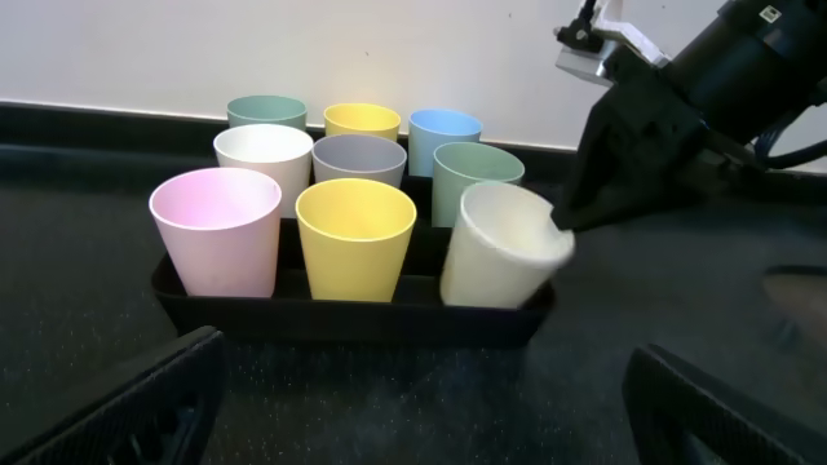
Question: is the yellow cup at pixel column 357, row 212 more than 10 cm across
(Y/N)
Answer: N

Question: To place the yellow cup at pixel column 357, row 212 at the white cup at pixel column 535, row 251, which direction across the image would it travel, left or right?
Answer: right

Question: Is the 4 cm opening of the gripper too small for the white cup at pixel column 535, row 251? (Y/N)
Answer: Y

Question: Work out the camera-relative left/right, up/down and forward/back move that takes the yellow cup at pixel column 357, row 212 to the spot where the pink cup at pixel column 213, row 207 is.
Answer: 9.5 cm left, 0.3 cm up and 1.0 cm back

